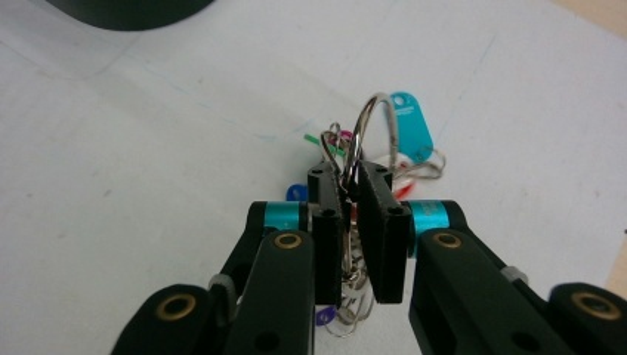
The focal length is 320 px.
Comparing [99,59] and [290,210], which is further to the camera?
[99,59]

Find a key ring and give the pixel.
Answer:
(367, 130)

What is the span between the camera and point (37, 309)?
17.2cm

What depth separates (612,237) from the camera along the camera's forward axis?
7.56 inches

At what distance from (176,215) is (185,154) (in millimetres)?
37

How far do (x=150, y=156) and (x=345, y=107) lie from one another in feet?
0.408

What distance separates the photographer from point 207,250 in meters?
0.182

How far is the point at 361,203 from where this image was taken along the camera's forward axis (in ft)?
0.379

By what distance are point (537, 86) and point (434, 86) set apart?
7.1 centimetres

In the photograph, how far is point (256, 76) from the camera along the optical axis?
0.210 meters

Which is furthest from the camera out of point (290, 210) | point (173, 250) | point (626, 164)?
point (626, 164)

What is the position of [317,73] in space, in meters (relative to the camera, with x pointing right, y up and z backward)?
(0.003, 0.068, -0.212)

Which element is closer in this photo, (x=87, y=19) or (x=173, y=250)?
(x=173, y=250)

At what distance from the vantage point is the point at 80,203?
18.6cm

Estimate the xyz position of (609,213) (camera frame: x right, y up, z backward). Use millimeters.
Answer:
(182, -22, -195)

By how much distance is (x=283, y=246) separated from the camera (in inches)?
2.74

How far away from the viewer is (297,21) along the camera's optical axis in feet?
0.723

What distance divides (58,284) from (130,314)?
0.044m
